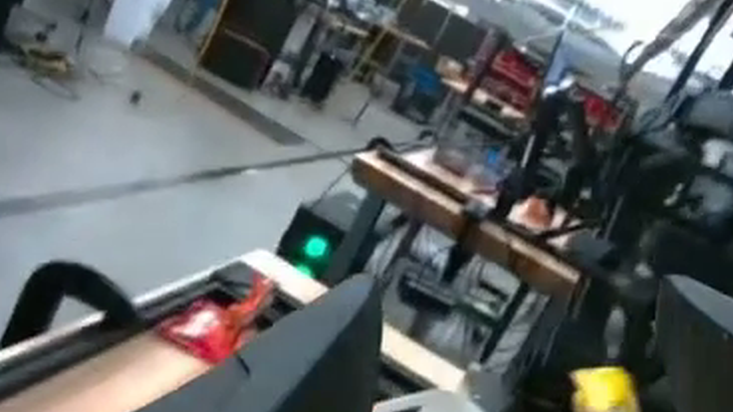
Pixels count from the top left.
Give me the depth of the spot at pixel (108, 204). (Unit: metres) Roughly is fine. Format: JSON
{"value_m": 2.9}
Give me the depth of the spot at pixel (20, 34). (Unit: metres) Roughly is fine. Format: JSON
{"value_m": 4.1}
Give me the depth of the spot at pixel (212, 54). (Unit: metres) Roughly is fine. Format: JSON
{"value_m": 5.6}
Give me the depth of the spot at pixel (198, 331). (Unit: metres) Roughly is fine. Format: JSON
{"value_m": 0.7}
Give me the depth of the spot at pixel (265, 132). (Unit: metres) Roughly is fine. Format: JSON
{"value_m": 5.0}
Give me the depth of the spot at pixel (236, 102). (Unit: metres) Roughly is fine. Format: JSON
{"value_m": 5.3}
